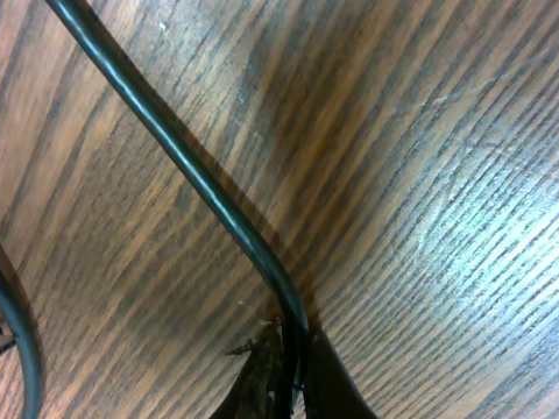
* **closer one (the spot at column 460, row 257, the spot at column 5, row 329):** The spot at column 460, row 257.
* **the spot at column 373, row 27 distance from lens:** 3 inches.
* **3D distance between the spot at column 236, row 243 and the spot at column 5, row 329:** 3 inches.
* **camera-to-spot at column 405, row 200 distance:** 3 inches.
